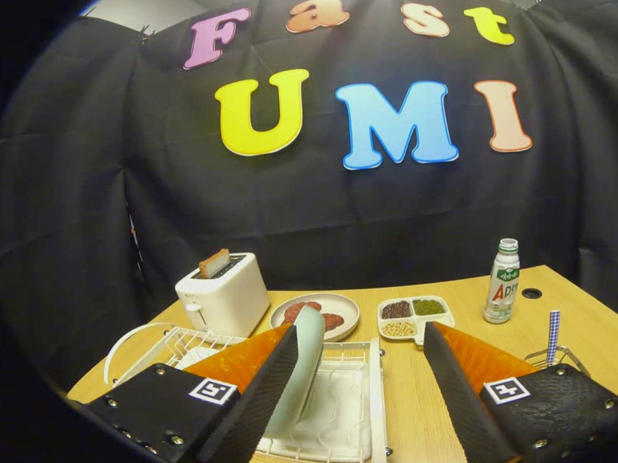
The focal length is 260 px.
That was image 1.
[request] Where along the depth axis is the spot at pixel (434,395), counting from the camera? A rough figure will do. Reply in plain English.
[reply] The spot at pixel (434,395) has a depth from the camera of 28 cm.
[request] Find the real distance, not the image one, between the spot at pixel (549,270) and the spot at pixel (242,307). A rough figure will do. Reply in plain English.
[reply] The real-world distance between the spot at pixel (549,270) and the spot at pixel (242,307) is approximately 80 cm.
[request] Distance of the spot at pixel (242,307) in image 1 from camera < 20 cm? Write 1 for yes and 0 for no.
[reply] 0
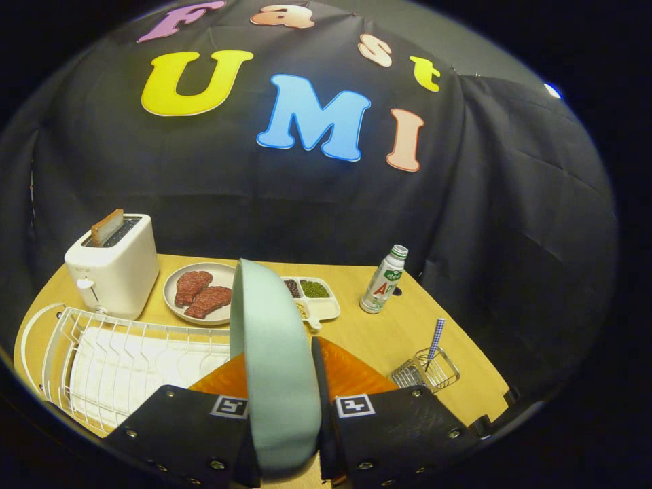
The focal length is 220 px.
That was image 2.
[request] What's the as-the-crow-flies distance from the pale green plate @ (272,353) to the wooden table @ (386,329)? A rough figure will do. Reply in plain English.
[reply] The actual distance between the pale green plate @ (272,353) and the wooden table @ (386,329) is close to 46 cm.
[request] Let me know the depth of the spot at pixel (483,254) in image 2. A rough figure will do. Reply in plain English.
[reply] Relative to the camera, the spot at pixel (483,254) in image 2 sits at a depth of 78 cm.
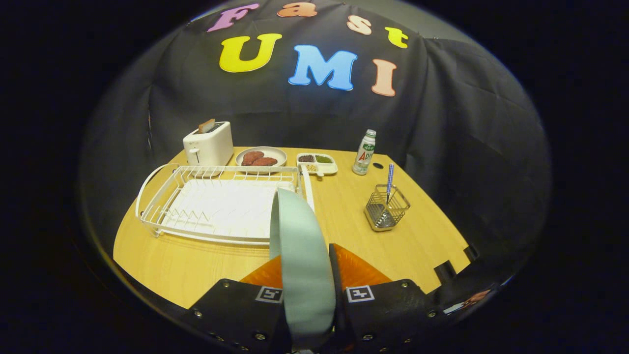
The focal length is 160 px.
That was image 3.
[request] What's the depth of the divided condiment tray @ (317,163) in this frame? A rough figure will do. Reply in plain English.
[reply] The divided condiment tray @ (317,163) has a depth from the camera of 63 cm.
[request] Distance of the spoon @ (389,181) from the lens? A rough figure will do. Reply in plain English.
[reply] Measured from the camera, the spoon @ (389,181) is 39 cm away.
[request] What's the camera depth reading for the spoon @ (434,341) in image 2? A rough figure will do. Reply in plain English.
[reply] Seen from the camera, the spoon @ (434,341) in image 2 lies at a depth of 31 cm.
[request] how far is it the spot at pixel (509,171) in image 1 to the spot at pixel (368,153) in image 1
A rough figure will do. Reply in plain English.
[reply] Measured in 3D, the distance from the spot at pixel (509,171) in image 1 to the spot at pixel (368,153) in image 1 is 47 cm.
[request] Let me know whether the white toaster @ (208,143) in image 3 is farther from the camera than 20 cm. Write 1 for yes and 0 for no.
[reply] 1
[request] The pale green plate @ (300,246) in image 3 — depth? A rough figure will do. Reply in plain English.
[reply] The estimated depth of the pale green plate @ (300,246) in image 3 from the camera is 9 cm.
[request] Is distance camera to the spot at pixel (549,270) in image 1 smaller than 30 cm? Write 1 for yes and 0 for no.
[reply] 0
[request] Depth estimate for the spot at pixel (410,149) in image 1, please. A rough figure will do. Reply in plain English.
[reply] The picture puts the spot at pixel (410,149) in image 1 at a depth of 69 cm.
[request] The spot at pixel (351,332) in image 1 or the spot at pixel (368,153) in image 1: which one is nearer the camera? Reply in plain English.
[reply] In the depth comparison of the spot at pixel (351,332) in image 1 and the spot at pixel (368,153) in image 1, the closer one is the spot at pixel (351,332) in image 1.
